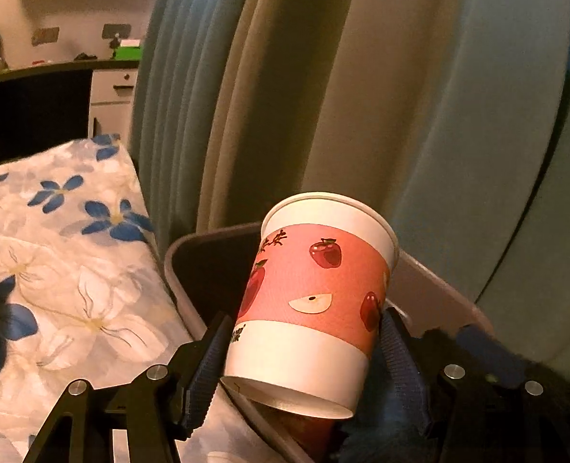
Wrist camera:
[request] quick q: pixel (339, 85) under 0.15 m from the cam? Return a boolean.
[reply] False
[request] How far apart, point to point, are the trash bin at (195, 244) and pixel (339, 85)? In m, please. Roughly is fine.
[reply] 0.23 m.
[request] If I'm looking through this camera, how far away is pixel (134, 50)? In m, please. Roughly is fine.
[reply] 1.13 m.
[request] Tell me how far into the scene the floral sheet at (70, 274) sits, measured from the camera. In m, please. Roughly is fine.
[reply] 0.21 m.
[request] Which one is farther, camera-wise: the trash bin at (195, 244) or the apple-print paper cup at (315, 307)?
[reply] The trash bin.
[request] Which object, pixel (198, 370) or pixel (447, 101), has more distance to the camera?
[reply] Pixel (447, 101).
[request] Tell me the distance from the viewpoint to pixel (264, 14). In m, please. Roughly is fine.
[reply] 0.27 m.
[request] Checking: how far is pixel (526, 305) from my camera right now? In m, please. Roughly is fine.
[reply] 0.18 m.
